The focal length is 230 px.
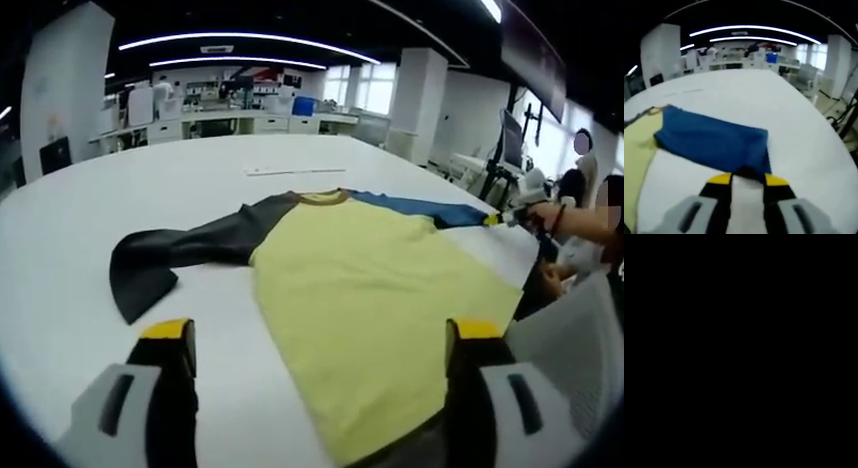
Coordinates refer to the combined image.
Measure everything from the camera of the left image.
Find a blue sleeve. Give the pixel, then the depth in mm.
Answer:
(421,208), 492 mm

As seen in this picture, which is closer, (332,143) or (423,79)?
(332,143)

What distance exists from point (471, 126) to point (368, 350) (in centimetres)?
535.6

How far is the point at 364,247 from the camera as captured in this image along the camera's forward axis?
1.117 feet

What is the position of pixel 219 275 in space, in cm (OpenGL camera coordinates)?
(-11.5, -5.1, -26.1)

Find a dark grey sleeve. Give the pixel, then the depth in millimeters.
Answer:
(179,254), 261 millimeters

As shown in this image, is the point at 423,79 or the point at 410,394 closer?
the point at 410,394

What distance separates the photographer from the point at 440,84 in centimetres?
332.1

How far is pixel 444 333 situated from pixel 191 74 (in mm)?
7483

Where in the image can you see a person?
(606, 254)

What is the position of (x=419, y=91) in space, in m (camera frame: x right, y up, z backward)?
(2.065, 2.754, -3.361)

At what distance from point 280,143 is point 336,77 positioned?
6852mm

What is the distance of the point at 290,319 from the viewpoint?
0.720 ft

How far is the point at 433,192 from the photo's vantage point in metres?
0.626

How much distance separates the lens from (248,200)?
0.436 m

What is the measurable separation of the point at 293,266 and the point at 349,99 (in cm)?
696.1

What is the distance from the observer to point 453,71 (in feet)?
11.305

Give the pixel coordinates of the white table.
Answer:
[62, 287]

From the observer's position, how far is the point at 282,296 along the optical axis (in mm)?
244

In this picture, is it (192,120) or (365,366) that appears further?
(192,120)

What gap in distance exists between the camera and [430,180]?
738mm

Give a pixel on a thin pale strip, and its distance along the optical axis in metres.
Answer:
(292, 171), 0.605 metres
